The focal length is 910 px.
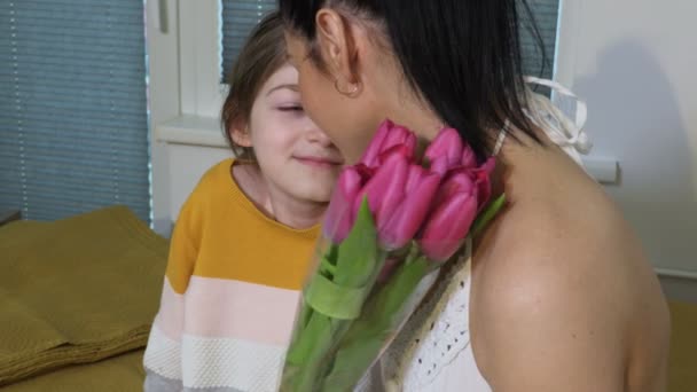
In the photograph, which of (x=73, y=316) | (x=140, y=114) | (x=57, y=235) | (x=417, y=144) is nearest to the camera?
(x=417, y=144)

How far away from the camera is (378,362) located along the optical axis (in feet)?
2.94

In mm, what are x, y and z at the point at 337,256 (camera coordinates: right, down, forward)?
(-8, 46, 691)

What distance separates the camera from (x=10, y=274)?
68.8 inches

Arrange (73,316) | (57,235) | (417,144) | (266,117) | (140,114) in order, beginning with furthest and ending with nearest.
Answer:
(140,114) → (57,235) → (73,316) → (266,117) → (417,144)

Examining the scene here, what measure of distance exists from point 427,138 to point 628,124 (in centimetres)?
120

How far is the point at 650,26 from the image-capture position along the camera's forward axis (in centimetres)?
176

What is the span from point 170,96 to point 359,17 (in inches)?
59.4

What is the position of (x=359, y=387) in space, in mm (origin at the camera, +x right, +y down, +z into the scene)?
(11, 190, 898)

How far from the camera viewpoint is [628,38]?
1775mm

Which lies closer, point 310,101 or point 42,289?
point 310,101

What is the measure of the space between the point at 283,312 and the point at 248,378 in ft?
0.33

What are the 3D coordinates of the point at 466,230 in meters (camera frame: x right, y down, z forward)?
(0.09, 0.03, 0.69)

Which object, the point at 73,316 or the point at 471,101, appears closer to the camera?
the point at 471,101

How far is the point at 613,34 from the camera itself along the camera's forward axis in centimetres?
178

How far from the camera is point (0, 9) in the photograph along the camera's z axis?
7.48 feet

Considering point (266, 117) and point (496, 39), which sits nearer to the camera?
point (496, 39)

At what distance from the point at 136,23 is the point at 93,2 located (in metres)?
0.12

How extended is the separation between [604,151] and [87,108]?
1281mm

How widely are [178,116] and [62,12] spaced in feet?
1.33

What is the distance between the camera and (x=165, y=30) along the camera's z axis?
83.5 inches

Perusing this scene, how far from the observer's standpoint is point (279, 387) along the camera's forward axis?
839 millimetres

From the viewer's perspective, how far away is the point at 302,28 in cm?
80
